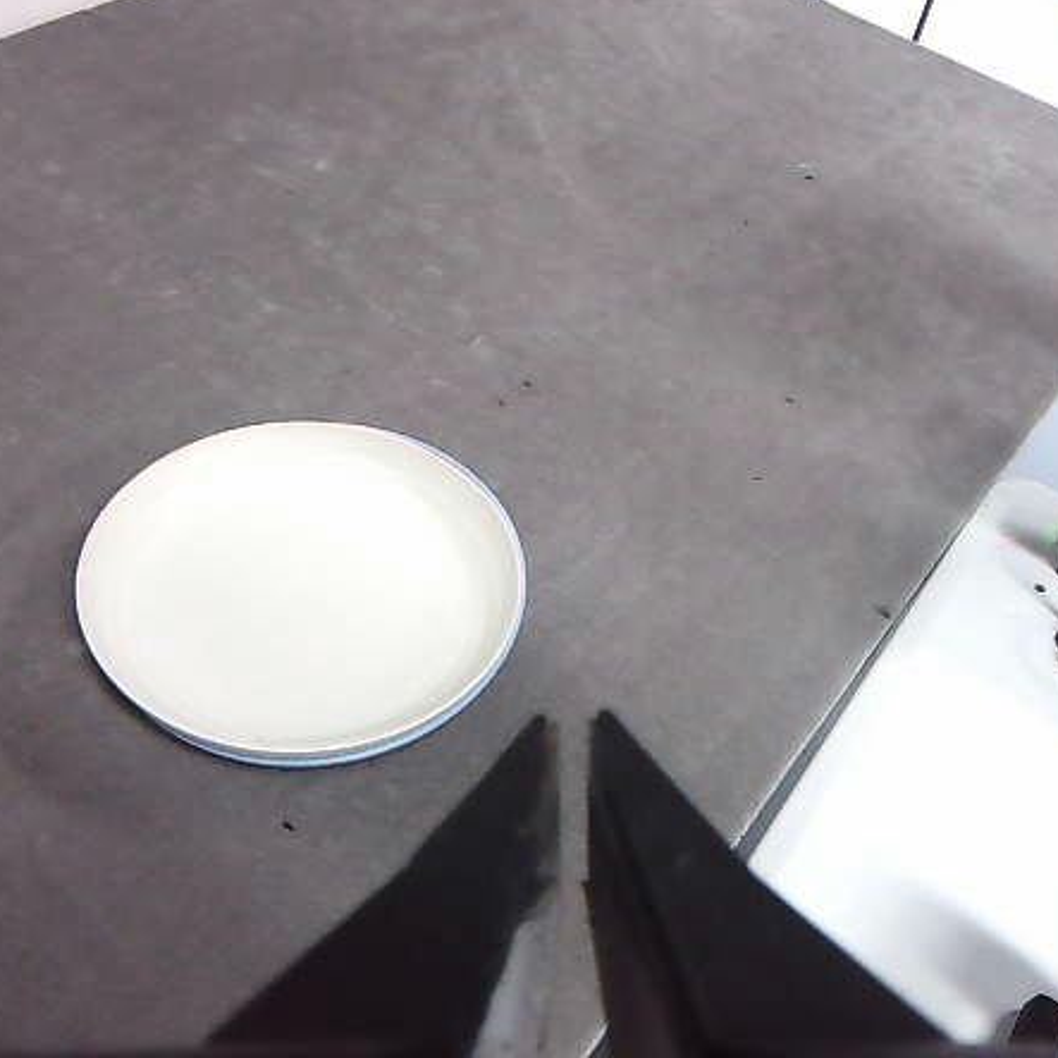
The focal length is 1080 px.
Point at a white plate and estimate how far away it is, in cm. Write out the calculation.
Position in the image: (297, 588)
Edges: (75, 594), (526, 594)
Span in the image = 526 - 75 = 451 px
Real span ~ 21.4 cm
Distance from the camera = focal length * real span / span in the image = 1080 * 21.4 / 451 = 51.2 cm
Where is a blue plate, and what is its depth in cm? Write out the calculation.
Position in the image: (502, 646)
Edges: (75, 594), (526, 594)
Span in the image = 526 - 75 = 451 px
Real span ~ 21.4 cm
Distance from the camera = focal length * real span / span in the image = 1080 * 21.4 / 451 = 51.2 cm
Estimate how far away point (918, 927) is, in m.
0.47
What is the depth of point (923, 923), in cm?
47.2
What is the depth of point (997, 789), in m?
0.52
